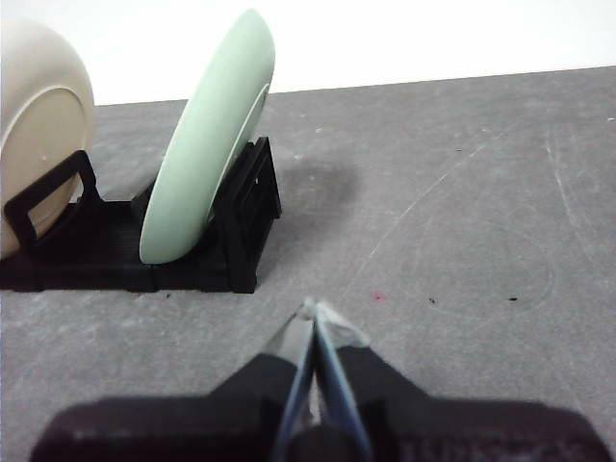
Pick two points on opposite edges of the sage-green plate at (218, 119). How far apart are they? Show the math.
Real size: about 17.6 cm
Edges: (146, 263), (266, 26)
Size in the image = sqrt((266 - 146)^2 + (263 - 26)^2) = 266 px
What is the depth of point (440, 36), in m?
0.686
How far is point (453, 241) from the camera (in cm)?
35.2
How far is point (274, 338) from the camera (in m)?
0.103
